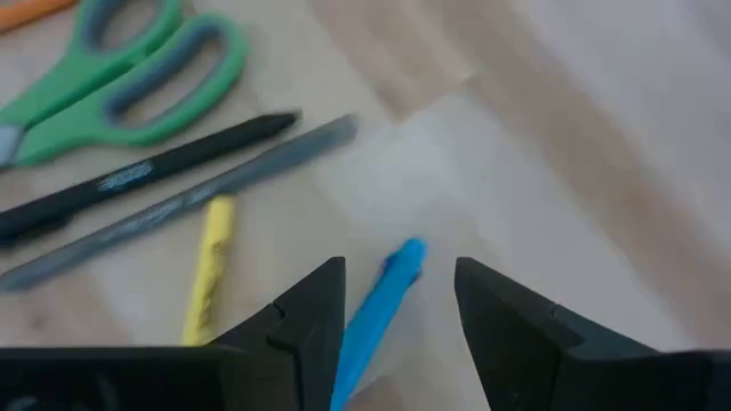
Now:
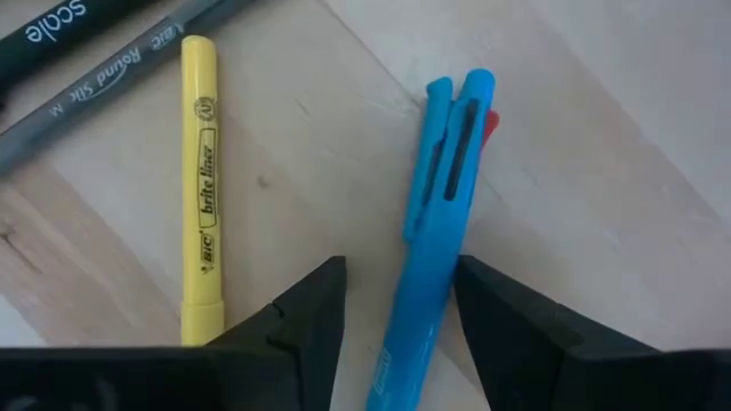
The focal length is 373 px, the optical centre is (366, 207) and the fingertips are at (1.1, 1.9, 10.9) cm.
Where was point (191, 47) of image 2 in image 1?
[218, 204]
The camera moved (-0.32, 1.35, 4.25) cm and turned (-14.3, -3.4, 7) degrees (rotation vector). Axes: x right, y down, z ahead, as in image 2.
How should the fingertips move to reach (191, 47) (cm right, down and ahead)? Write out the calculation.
Same point in image 1: (218, 204)
Lens distortion: small
Corrected for the turn = (218, 204) rotated by (14.3, 3.4, -7) degrees = (234, 127)
Shift in y = 127 - 47 = 80 px
Pixels from centre = 127 - 207 = -80 px
Depth = (focal length × move down - pixels from centre × move ahead) / shift = (373 × 1.35 - (-80) × 4.25) / 80 = (503.55 - (-340)) / 80 = 843.55 / 80 = 10.5 cm
Right of the camera = (x - centre x) × depth / focal length = (191 - 366) × 10.5 / 373 = -4.9 cm
Down from the camera = (y - centre y) × depth / focal length = (47 - 207) × 10.5 / 373 = -4.5 cm
Offset = (right, down, depth) - fingertips = (-4.9, -4.5, 10.5) - (1.1, 1.9, 10.9) = (-6.0, -6.4, -0.4) cm
Would closing now pinch that exact spot? no
